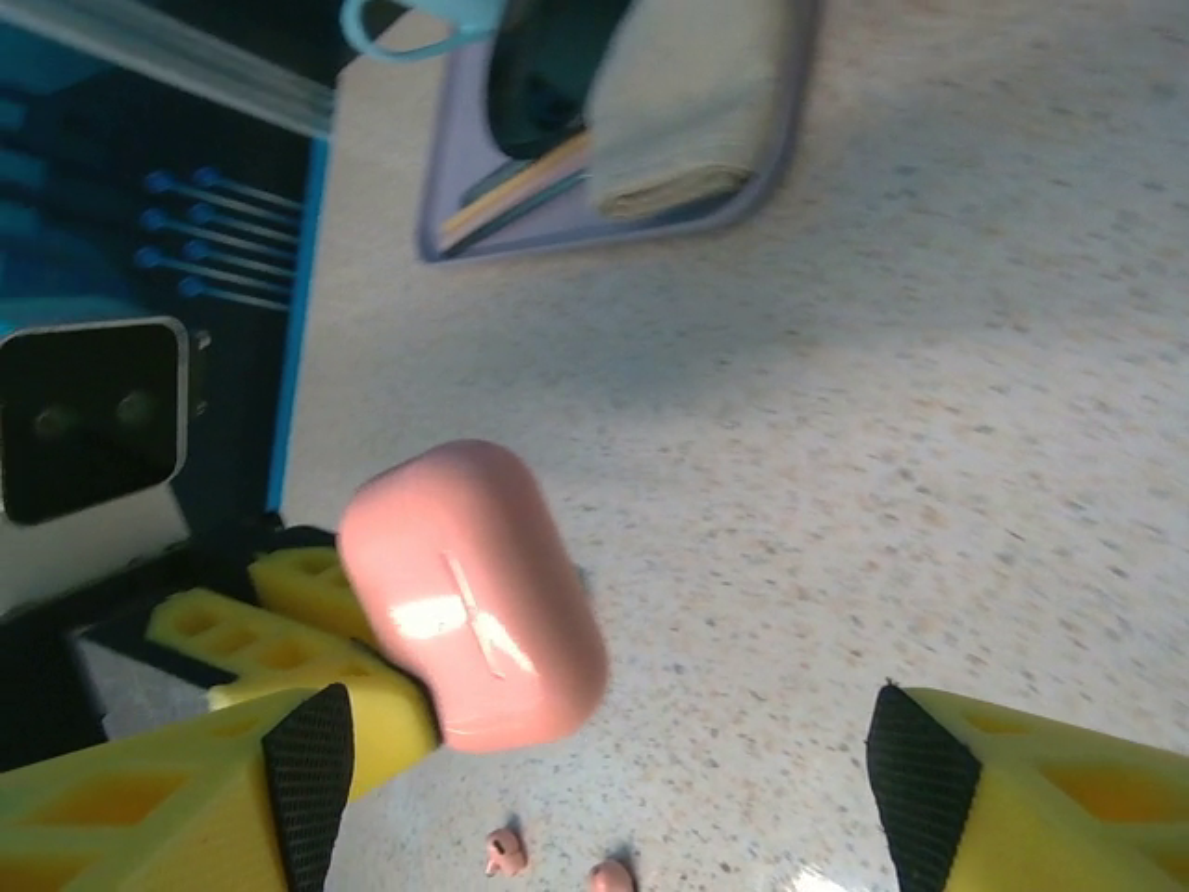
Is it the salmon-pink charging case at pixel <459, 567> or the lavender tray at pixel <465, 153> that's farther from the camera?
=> lavender tray
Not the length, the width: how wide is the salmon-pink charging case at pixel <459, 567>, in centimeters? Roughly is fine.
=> 4
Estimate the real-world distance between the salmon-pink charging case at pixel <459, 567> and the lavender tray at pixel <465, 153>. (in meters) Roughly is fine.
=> 0.42
